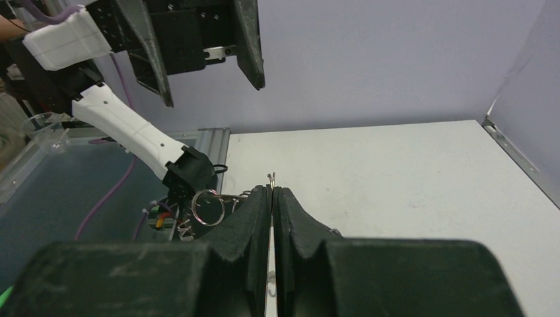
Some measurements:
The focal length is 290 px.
How far from the spot at <183, 162> is the spot at <360, 76> (m)? -> 0.488
From this vantage point, how far off is the spot at <183, 162> (m)? -> 0.517
Report the depth value at the spot at <119, 230>. Answer in m. -> 0.586
